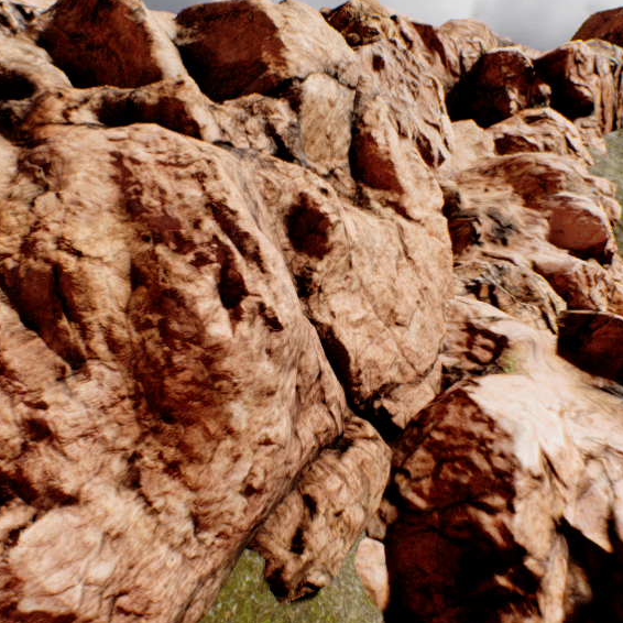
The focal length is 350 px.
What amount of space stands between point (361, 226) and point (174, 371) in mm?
4975

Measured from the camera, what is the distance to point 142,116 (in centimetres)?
628

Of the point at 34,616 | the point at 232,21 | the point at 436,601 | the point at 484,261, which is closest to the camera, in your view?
the point at 34,616

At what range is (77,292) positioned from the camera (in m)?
4.36

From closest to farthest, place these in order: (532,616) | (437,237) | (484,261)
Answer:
(532,616)
(437,237)
(484,261)

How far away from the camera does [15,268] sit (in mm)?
4526

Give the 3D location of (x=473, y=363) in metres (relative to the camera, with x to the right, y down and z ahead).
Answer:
(4.19, 1.33, 8.89)

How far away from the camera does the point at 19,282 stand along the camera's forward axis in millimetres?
4475

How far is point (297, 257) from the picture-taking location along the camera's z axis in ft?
22.2

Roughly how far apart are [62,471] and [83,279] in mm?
2168

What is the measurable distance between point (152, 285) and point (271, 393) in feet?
6.80

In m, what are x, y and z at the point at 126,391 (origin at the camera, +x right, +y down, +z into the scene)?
(-2.16, 0.93, 4.26)

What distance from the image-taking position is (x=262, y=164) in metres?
6.65

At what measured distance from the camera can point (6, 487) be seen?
404 centimetres

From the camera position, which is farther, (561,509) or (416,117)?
(416,117)

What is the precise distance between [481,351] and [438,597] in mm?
5473

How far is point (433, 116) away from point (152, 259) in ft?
45.0

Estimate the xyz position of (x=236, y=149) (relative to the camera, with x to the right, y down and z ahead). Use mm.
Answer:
(-1410, -3085, 6674)

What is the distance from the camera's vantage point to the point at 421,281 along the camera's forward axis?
899 centimetres

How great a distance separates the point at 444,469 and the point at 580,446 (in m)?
2.94

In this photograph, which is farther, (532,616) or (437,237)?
(437,237)

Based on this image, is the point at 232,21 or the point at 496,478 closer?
the point at 496,478

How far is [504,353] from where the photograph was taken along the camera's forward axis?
8.81m
